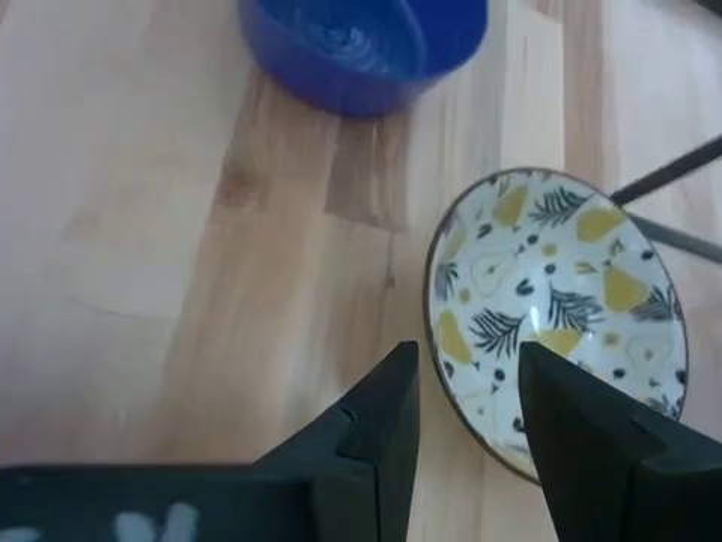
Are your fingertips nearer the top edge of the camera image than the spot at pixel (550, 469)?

yes

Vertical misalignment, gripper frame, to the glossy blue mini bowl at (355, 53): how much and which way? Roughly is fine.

7 cm up

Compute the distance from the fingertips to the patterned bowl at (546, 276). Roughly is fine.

approx. 13 cm

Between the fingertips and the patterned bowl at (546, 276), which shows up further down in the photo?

the fingertips

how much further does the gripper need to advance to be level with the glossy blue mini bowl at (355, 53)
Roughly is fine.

approx. 17 cm

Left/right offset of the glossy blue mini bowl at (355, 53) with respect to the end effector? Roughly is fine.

5 cm left

